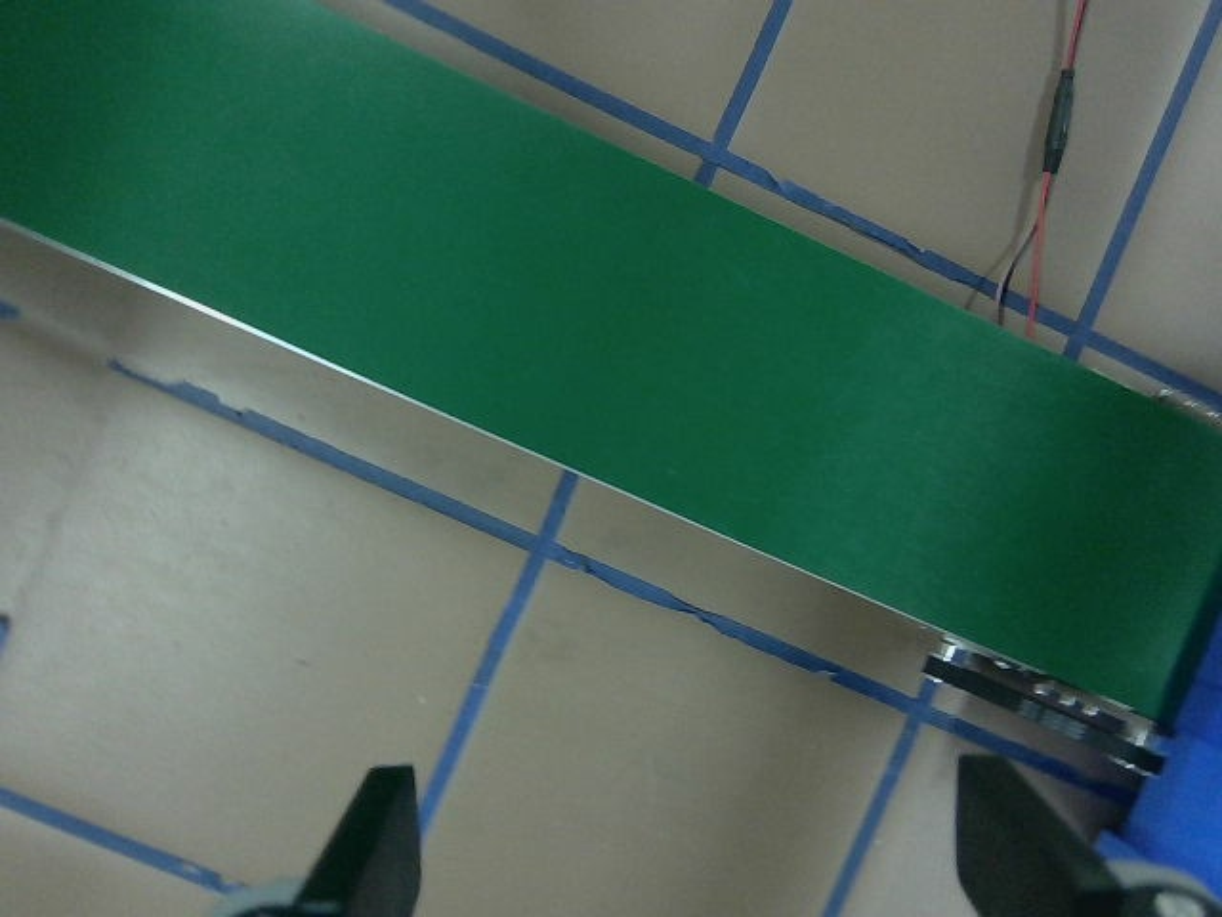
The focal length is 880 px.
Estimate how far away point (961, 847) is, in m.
0.143
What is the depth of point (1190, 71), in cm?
51.2
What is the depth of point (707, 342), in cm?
42.2
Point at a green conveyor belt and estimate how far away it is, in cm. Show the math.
Position in the image: (260, 157)
Edge pixels: (544, 453), (666, 175)
Apparent size = √((666 - 544)² + (453 - 175)²) = 304 px
True size ≈ 14.4 cm
Distance = focal length × true size / apparent size = 880 × 14.4 / 304 = 41.7 cm
